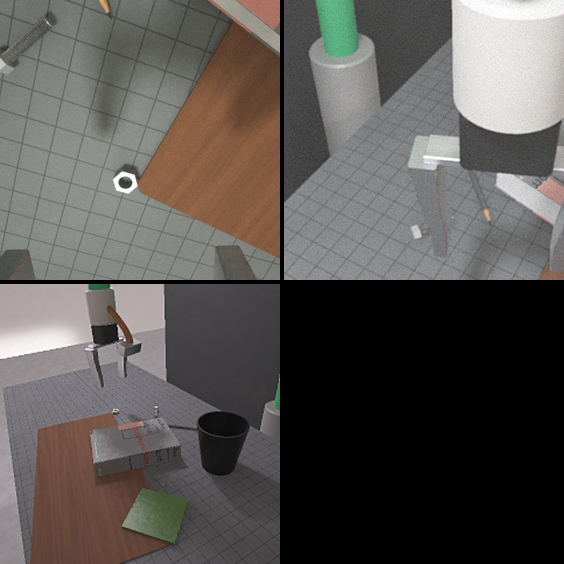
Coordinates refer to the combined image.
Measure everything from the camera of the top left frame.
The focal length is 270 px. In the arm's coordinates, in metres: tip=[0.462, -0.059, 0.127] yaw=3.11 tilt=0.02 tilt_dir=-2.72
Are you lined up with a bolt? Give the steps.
Bolt: pixel (19, 46)
Spot straight below the gripper: (134, 165)
Offset right in the picture ~ -0.067 m
Offset up in the picture ~ 0.086 m
Picture right, in the arm's axes = (cos(yaw), sin(yaw)) = (cos(3.11), sin(3.11)) = (-1.000, 0.032)
Picture up, in the arm's axes = (-sin(yaw), cos(yaw)) = (-0.032, -1.000)
Move = offset right * picture right + offset up * picture up = -0.067 * (-1.000, 0.032) + 0.086 * (-0.032, -1.000) = (0.064, -0.088) m
New position = tip + move = (0.462, -0.059) + (0.064, -0.088) = (0.526, -0.147) m
Distance to move = sqrt(0.064**2 + (-0.088)**2) = 0.109 m
Lined up (within 0.02 m)? 0.109 >= 0.02, so no
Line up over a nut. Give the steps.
Nut: pixel (123, 185)
Spot straight below the gripper: (134, 165)
Offset right in the picture ~ -0.009 m
Offset up in the picture ~ -0.015 m
Picture right, in the arm's axes = (cos(yaw), sin(yaw)) = (cos(3.11), sin(3.11)) = (-1.000, 0.032)
Picture up, in the arm's axes = (-sin(yaw), cos(yaw)) = (-0.032, -1.000)
Move = offset right * picture right + offset up * picture up = -0.009 * (-1.000, 0.032) + (-0.015) * (-0.032, -1.000) = (0.009, 0.015) m
New position = tip + move = (0.462, -0.059) + (0.009, 0.015) = (0.471, -0.044) m
Distance to move = sqrt(0.009**2 + 0.015**2) = 0.017 m
Lined up before moving (within 0.02 m)? 0.017 < 0.02, so yes
